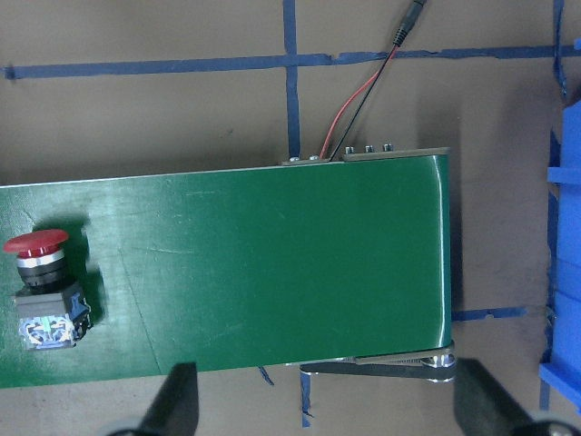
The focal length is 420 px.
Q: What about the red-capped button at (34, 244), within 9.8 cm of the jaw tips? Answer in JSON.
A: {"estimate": false}
